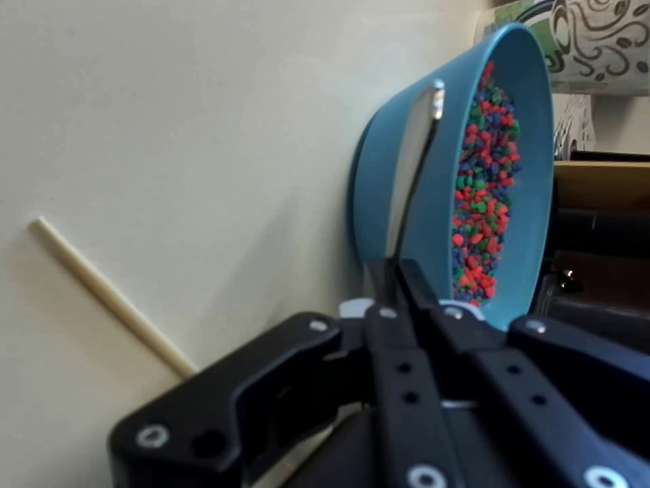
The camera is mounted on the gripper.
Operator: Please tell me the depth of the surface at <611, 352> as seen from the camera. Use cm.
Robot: Estimated at 11.3 cm.
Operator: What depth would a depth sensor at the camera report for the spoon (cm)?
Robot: Depth: 14.3 cm.
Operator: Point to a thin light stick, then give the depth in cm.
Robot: <114, 299>, 14.7 cm
